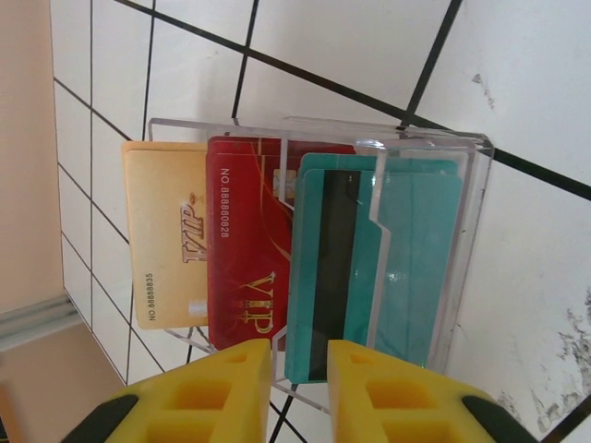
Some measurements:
> Which is nearest the camera out of the teal card at (406, 250) and the tan card at (167, 231)?
teal card
> In this picture, how far from the camera is the red card at (245, 231) (centimeters)? Digits only.
13.8
> Which is closer to the camera if you compare pixel (78, 83) and pixel (555, 47)?
pixel (555, 47)
> Find the depth of pixel (254, 220). (Unit: centimeters) Digits only.
13.6
> Find the depth of pixel (418, 204). (Unit: centimeters) Digits only.
12.0
> So is pixel (315, 305) further from the camera than 7 cm, would you say? Reply YES or NO.
YES.
